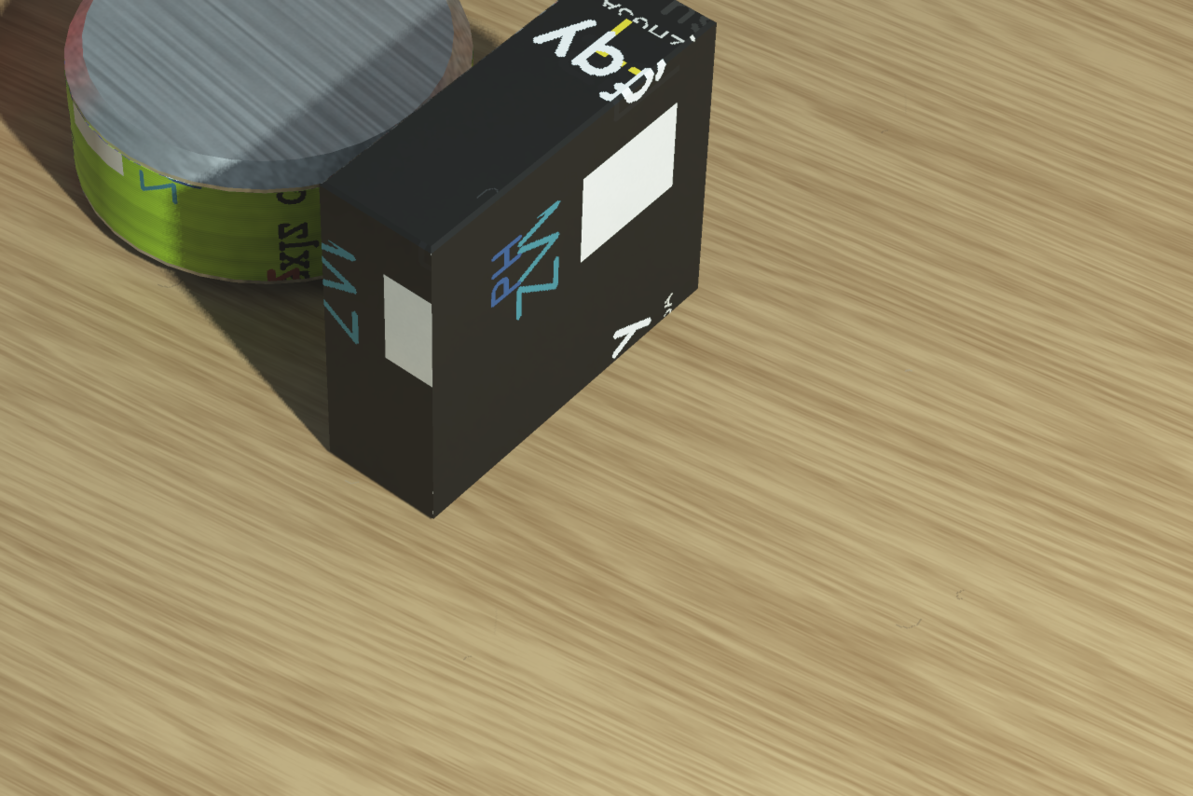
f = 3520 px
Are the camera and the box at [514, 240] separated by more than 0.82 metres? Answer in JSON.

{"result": false}

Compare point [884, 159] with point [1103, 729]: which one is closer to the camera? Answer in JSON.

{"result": "point [1103, 729]"}

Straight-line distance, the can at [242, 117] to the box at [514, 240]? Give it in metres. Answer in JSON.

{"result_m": 0.085}

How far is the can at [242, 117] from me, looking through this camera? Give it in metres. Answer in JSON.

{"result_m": 0.714}

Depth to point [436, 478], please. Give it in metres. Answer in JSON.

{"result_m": 0.681}

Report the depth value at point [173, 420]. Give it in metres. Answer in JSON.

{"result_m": 0.705}

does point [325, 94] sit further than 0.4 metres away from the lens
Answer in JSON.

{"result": true}

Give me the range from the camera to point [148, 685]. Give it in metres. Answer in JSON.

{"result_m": 0.659}

